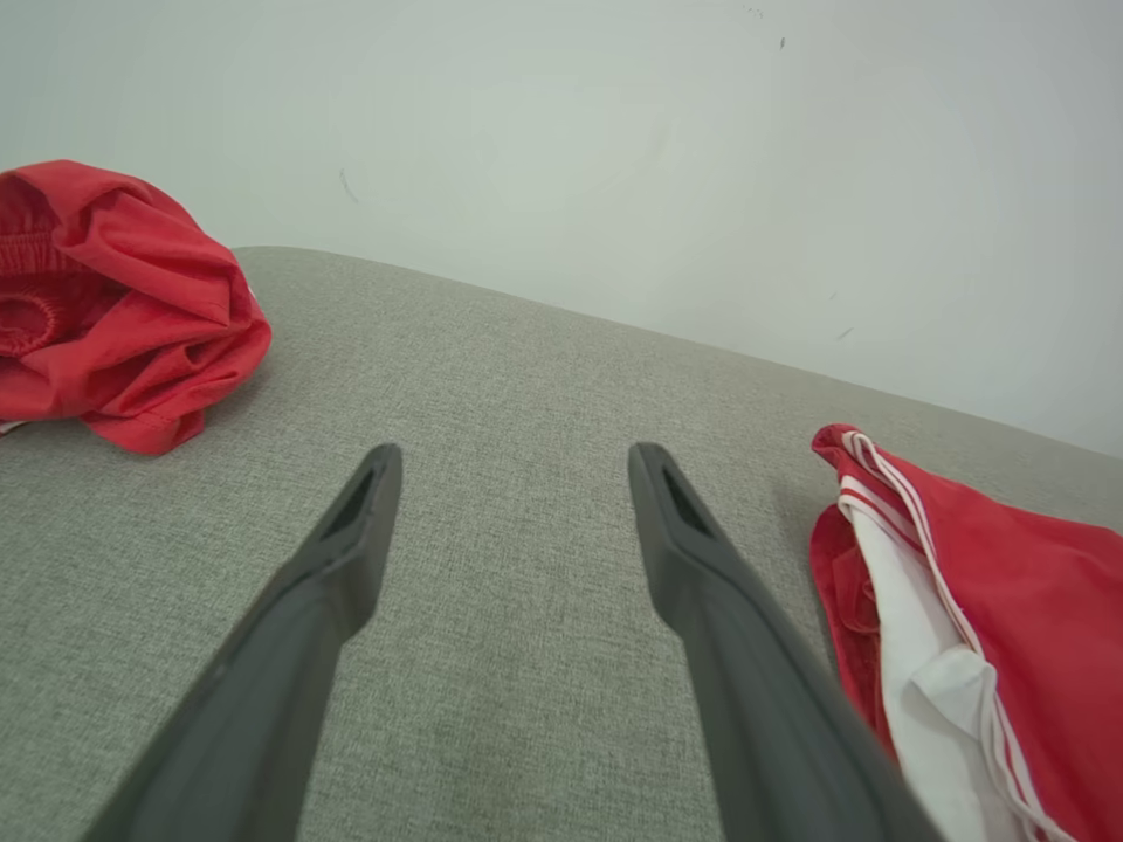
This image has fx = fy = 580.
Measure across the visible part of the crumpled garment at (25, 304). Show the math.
True span ≈ 9.0 cm
Opposite edges: (8, 171), (40, 419)
Span in the image = √((40 - 8)² + (419 - 171)²) = 250 px
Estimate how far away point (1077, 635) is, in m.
0.19
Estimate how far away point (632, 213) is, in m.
0.57
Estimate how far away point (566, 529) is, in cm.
23.3
